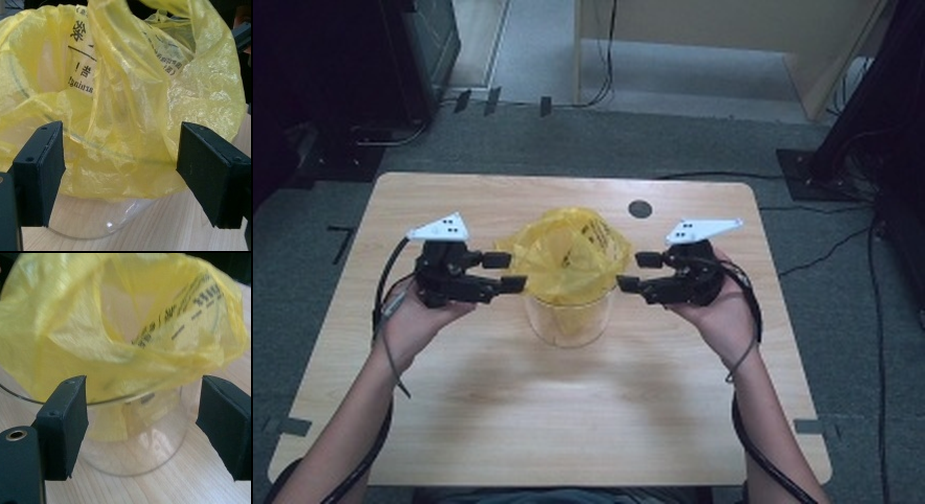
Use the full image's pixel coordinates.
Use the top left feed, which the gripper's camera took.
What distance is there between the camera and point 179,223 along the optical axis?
0.27 meters

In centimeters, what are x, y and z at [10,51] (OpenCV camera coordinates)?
(-8.5, -5.5, 16.0)

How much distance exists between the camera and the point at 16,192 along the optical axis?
67mm

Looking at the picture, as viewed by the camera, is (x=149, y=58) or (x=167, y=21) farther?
(x=167, y=21)

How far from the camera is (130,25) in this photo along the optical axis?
15.8cm

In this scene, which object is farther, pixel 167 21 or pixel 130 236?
pixel 130 236

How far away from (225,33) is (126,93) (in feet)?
0.34

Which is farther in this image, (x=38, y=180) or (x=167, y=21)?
(x=167, y=21)

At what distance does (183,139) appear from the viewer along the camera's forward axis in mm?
108

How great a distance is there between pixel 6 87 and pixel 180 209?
0.788 ft

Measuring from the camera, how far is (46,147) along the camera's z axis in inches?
3.17

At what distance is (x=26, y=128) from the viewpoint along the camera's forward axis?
0.15m

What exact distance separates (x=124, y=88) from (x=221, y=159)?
78mm

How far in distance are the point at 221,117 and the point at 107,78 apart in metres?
0.08

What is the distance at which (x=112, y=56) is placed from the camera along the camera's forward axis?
147 mm

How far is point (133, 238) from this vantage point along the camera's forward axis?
0.24 metres

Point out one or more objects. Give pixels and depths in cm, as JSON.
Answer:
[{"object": "bag", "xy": [115, 105], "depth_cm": 14.7}, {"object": "container", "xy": [99, 222], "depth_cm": 24.0}]

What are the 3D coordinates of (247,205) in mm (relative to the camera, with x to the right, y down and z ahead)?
(38, 25, 76)
